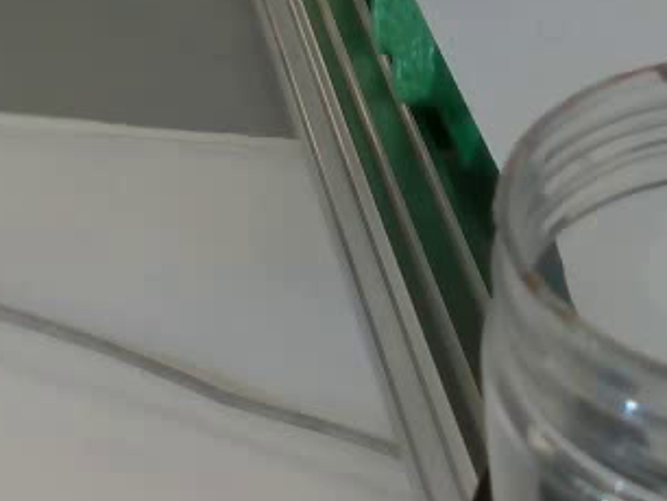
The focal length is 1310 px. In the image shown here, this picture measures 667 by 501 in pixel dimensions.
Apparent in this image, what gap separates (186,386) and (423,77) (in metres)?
0.24

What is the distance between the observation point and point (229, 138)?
2.931 ft

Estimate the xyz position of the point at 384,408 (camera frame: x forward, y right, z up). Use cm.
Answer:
(73.6, 2.8, -8.9)

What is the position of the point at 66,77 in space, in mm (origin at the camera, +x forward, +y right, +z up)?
(892, -173, 113)

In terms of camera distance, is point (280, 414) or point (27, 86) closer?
point (280, 414)

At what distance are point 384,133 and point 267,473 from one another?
0.760ft

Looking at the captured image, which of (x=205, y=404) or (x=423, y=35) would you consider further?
(x=423, y=35)

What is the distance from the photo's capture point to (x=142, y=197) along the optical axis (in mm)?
826

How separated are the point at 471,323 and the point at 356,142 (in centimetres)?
16.1

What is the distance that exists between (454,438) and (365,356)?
0.452 ft

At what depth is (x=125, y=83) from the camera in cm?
90.5

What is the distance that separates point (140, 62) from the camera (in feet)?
3.05

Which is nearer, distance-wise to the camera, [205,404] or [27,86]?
[205,404]

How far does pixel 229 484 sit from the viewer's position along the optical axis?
0.68 m

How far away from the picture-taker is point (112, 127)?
0.87 metres

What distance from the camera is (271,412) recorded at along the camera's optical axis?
719mm

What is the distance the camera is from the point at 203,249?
0.81 meters

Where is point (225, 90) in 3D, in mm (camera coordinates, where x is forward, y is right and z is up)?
(931, -74, 111)

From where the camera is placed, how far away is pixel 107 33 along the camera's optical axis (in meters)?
0.94

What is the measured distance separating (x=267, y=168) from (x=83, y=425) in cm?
25.5

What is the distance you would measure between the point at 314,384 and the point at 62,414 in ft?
0.46
